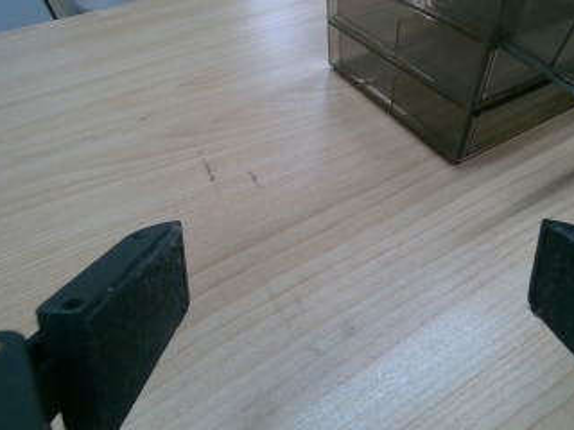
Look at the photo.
depth of the spot at (339, 318)
Give it in mm.
Answer: Maybe 160 millimeters.
Relative to the spot at (158, 258), how far back does the spot at (173, 142) sit, in mm?
Answer: It's 163 millimeters deeper.
Say how far the spot at (339, 318) is from the spot at (255, 52). Give it in mm.
Answer: Roughly 236 millimeters in a straight line.
Work out how much farther the spot at (255, 52) lies from the camera than the spot at (230, 162) does. Give it in mm.
Answer: About 84 millimeters.
How far is the spot at (255, 217) located from the spot at (94, 350), in mm?
Answer: It comes to 140 millimeters.
How far into the scene is the spot at (255, 217), counting from the camera, in mm?
Answer: Maybe 200 millimeters.
